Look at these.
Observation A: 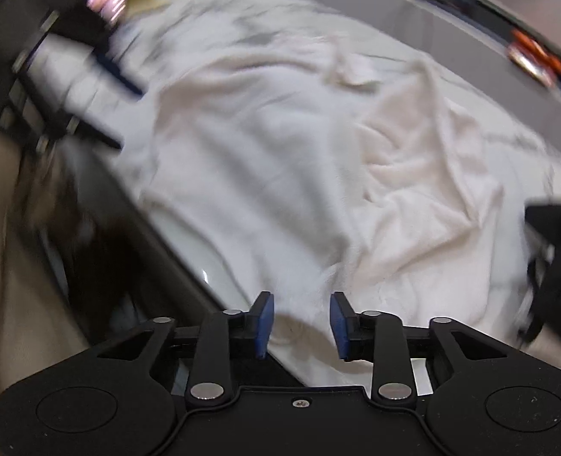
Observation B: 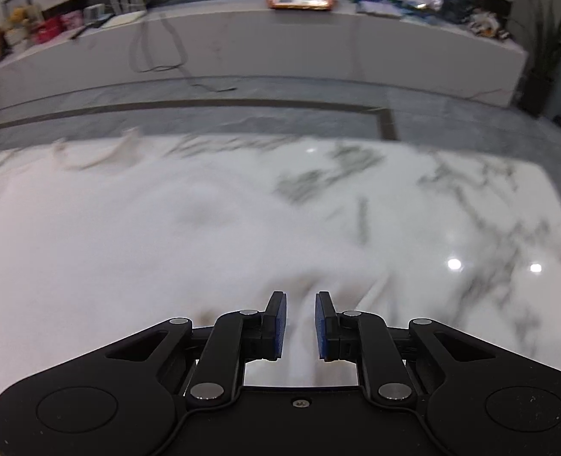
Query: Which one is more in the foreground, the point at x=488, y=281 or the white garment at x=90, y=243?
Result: The point at x=488, y=281
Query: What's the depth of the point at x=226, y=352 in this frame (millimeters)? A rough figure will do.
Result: 74 millimeters
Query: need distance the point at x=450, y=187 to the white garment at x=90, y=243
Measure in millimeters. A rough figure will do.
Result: 352 millimeters
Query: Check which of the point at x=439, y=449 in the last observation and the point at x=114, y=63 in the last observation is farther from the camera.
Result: The point at x=114, y=63 in the last observation
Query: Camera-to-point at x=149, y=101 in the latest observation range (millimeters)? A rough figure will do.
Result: 1172 millimeters
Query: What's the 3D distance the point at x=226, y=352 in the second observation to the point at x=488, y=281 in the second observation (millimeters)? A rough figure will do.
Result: 238 millimeters
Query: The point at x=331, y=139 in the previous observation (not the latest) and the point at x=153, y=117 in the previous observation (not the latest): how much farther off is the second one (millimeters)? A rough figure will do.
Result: 89 millimeters
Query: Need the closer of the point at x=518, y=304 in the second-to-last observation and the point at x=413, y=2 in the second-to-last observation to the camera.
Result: The point at x=518, y=304 in the second-to-last observation
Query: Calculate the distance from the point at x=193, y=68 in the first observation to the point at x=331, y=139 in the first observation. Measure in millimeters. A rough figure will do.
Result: 145 millimeters
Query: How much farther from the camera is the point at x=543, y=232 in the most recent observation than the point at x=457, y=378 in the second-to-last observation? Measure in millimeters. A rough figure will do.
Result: 193 millimeters
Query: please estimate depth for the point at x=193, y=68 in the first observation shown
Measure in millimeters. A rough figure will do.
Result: 258 millimeters
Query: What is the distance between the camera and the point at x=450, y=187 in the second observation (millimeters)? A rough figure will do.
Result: 288 millimeters
